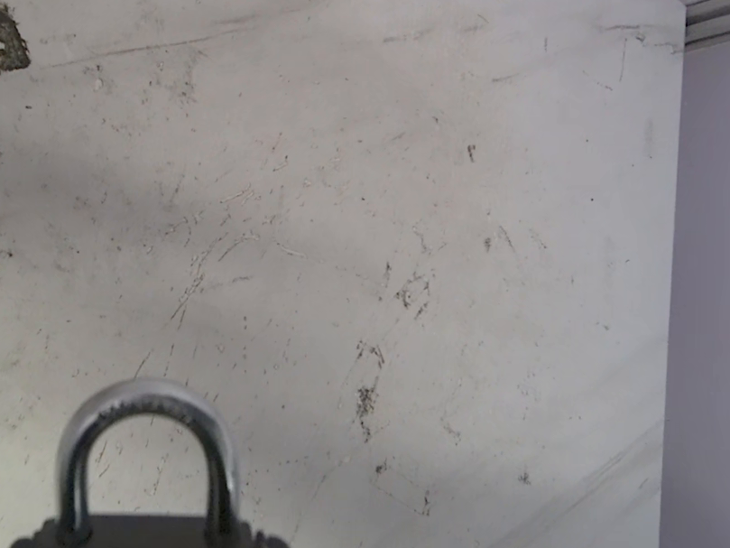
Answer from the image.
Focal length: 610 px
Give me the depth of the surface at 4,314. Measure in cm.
20.4
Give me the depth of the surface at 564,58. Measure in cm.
51.4
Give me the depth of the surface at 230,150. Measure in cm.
28.6
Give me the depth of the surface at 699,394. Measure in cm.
64.5
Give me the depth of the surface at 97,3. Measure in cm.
23.2
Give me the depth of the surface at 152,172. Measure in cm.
25.4
